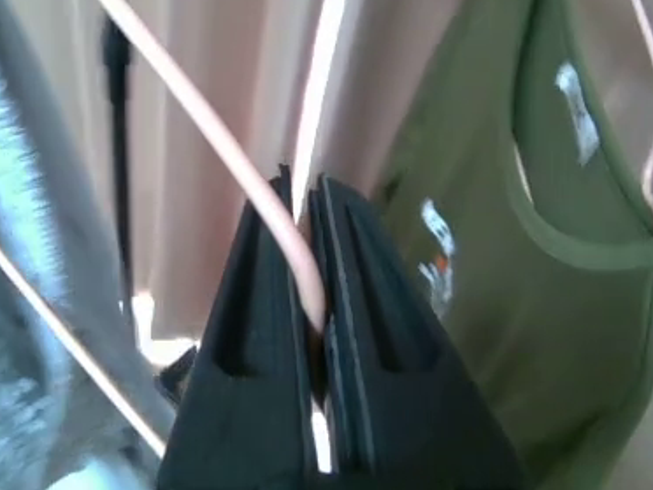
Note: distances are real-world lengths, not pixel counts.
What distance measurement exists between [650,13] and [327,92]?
1.007 ft

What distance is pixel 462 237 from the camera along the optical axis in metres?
0.442

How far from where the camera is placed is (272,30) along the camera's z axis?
608mm

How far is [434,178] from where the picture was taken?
503mm

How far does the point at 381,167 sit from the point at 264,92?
16.5 cm

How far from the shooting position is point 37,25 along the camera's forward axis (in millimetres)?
791

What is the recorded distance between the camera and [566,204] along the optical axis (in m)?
0.324

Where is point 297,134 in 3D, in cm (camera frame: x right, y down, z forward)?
(-3.7, -13.5, 69.9)

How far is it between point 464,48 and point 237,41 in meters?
0.265

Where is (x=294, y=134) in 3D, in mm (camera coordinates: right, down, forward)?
(-41, -136, 701)

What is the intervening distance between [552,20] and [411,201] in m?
0.227

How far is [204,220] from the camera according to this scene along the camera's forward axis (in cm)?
85.3

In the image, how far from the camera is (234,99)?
0.695m

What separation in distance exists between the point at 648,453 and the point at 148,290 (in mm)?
851

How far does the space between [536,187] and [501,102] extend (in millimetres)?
68

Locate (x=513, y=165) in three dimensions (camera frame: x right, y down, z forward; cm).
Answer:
(11.3, -4.9, 36.6)

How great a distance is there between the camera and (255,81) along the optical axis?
0.660m

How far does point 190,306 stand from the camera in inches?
41.11
